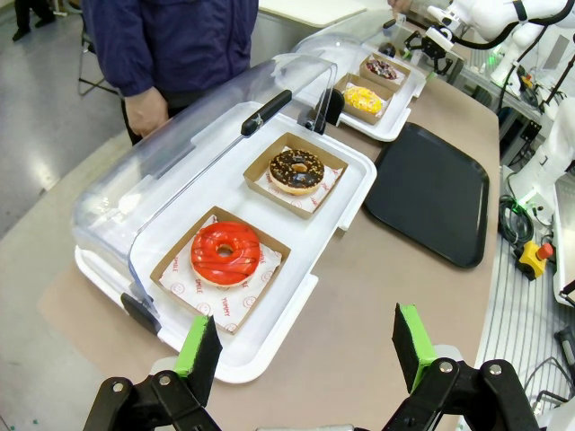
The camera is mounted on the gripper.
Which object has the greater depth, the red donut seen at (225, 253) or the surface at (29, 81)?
The surface at (29, 81).
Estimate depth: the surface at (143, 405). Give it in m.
0.084 meters.
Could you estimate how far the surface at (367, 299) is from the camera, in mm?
453 millimeters.
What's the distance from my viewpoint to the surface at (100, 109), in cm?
175.5 centimeters.
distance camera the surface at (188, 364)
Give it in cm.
10.4 centimeters.
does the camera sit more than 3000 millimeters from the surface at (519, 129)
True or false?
False.
